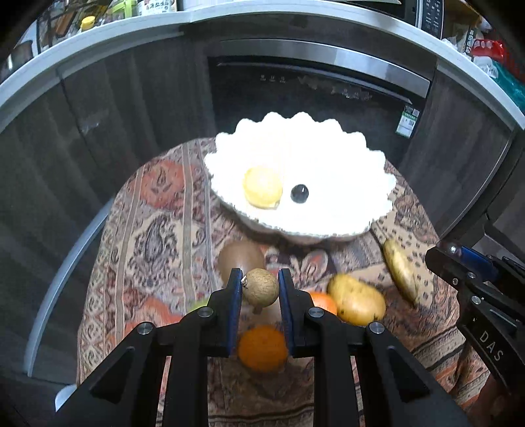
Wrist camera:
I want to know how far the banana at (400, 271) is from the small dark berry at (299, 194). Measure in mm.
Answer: About 181mm.
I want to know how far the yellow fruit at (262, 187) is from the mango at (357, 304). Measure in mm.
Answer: About 183mm.
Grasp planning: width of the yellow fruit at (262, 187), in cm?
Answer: 5.4cm wide.
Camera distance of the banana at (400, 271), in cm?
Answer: It's 21.2cm away.
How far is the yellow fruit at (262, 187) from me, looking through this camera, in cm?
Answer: Roughly 26.3cm.
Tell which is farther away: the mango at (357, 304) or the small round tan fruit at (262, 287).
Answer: I'd go with the mango.
